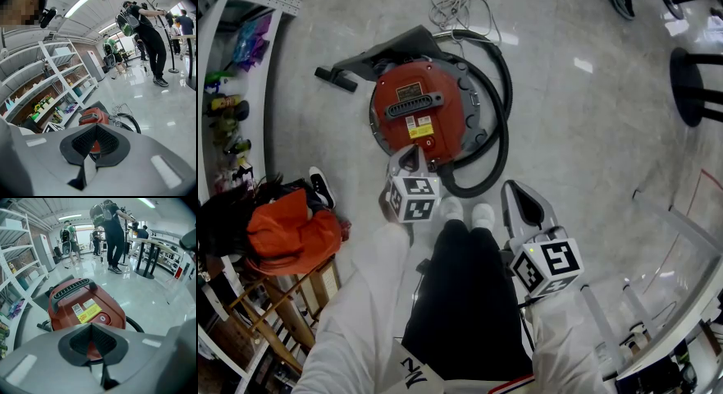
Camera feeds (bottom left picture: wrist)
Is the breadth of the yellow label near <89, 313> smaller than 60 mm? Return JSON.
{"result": true}
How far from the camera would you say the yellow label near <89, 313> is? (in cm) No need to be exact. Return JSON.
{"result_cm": 14}
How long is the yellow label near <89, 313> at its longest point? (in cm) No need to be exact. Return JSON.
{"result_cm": 6}
